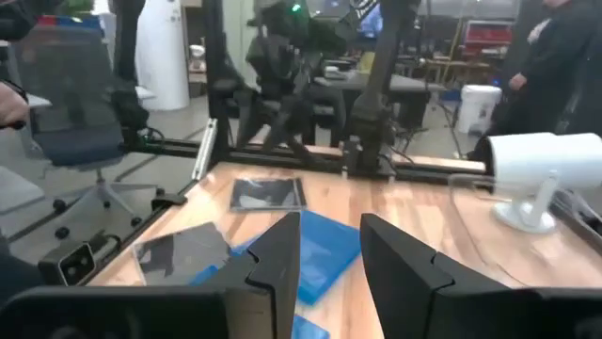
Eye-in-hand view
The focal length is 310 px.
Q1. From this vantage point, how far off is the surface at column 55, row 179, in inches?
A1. about 90.4 inches

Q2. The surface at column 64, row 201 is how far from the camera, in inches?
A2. about 78.0 inches

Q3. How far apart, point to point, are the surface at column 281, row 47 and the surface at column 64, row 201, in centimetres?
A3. about 224.3 centimetres

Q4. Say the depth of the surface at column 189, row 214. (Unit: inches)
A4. about 21.1 inches

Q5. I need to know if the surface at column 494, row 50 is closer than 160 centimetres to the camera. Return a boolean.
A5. false

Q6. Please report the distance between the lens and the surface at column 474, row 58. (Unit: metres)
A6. about 3.843 metres

